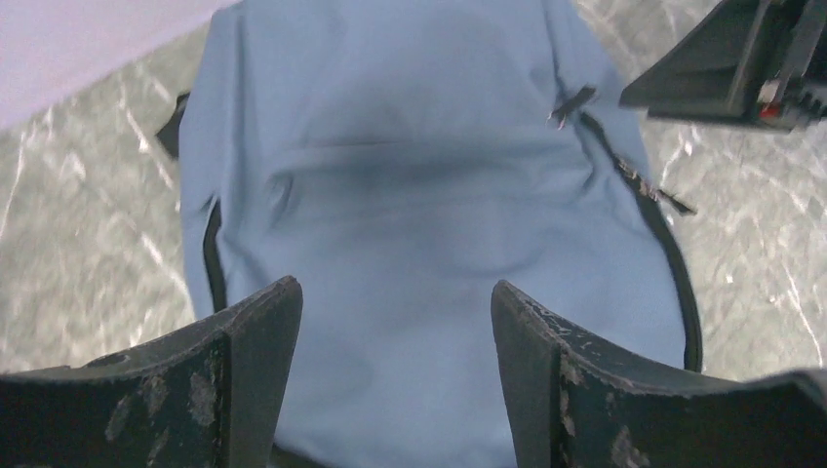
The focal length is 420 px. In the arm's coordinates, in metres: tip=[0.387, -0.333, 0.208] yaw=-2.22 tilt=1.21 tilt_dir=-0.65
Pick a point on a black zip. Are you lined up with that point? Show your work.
Black zip: pixel (676, 263)
Going straight down, the gripper lands at: (400, 325)
Offset right in the picture ≈ 0.168 m
Offset up in the picture ≈ 0.036 m
Picture right, in the arm's axes = (cos(yaw), sin(yaw)) = (cos(-2.22), sin(-2.22)) = (-0.605, -0.797)
Picture up, in the arm's axes = (-sin(yaw), cos(yaw)) = (0.797, -0.605)
Move = offset right * picture right + offset up * picture up = 0.168 * (-0.605, -0.797) + 0.036 * (0.797, -0.605) = (-0.073, -0.156) m
Target = tip + move = (0.387, -0.333) + (-0.073, -0.156) = (0.314, -0.489) m
Distance to move = sqrt((-0.073)^2 + (-0.156)^2) = 0.172 m
Lined up (within 0.02 m)? 0.172 >= 0.02, so no
